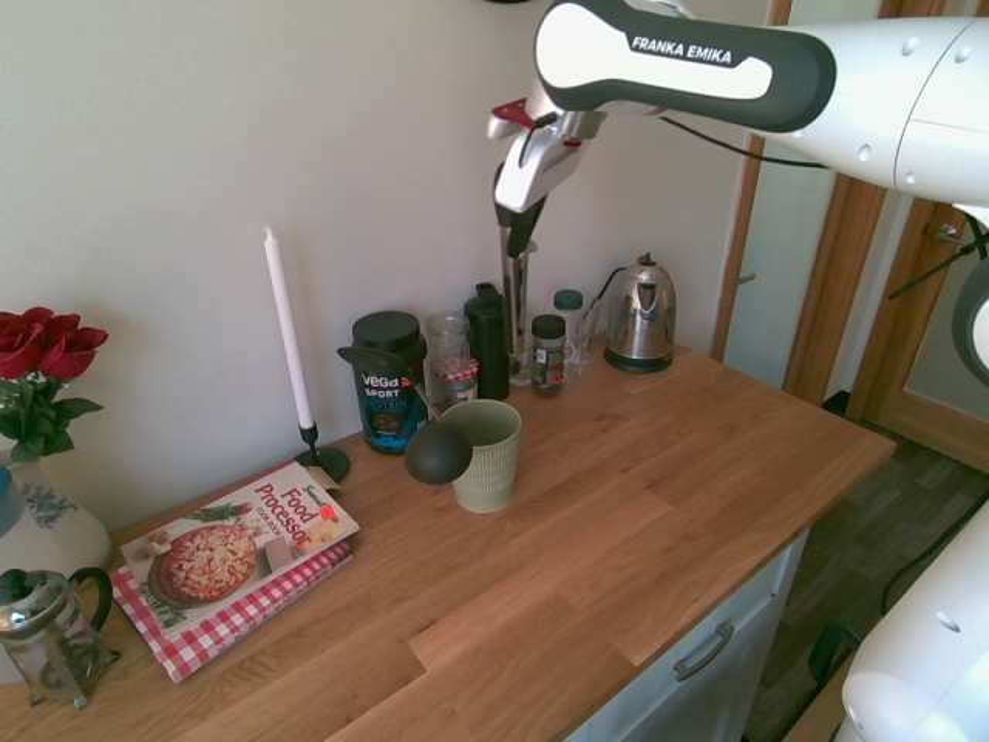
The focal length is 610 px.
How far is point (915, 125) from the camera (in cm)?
38.4
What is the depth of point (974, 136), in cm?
36.5
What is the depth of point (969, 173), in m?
0.38
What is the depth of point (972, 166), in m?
0.37
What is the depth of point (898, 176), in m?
0.41
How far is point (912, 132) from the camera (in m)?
0.39
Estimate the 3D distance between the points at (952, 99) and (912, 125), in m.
0.02
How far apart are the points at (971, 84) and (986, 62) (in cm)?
1.4
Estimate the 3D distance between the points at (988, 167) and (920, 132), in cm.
4.4
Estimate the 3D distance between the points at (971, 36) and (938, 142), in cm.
6.4
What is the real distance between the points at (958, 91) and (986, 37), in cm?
3.7
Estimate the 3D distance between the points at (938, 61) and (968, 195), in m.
0.09
